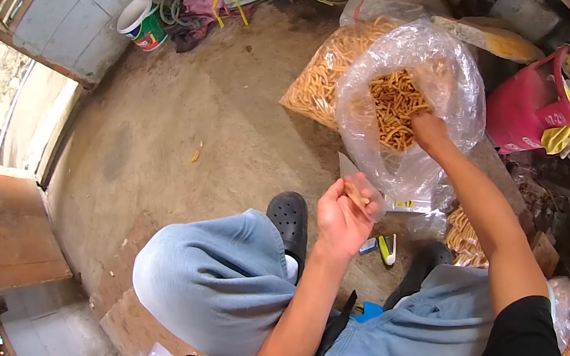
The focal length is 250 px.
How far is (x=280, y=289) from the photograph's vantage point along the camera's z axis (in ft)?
1.140

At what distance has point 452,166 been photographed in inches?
14.27

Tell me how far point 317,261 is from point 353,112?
0.327 metres

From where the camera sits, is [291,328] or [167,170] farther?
[167,170]

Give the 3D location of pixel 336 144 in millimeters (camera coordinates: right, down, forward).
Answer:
(145, -95, 694)

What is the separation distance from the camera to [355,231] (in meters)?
0.343

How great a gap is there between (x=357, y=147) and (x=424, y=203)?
0.306 metres

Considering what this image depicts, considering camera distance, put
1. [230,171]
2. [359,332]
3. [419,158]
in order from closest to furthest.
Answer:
[359,332] < [419,158] < [230,171]

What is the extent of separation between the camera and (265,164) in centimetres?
73.2

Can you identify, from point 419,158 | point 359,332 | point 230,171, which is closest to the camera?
point 359,332

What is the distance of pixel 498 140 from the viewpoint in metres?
0.581

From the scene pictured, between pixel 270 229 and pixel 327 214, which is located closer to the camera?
pixel 327 214

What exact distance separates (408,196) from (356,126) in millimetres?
209

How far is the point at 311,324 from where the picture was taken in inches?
12.33

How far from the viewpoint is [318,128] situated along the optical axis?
0.695 metres

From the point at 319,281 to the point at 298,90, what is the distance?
1.553 feet

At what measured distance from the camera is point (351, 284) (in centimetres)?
66.3

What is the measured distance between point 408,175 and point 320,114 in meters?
0.264

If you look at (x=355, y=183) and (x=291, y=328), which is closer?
(x=291, y=328)

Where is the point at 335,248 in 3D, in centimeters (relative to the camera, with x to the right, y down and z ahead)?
(6.7, 9.6, 32.8)

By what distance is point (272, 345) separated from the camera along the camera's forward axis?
30.4 centimetres

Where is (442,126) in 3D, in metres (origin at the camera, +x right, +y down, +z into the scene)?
(0.324, -0.107, 0.435)

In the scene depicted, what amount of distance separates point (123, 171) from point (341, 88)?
2.905ft
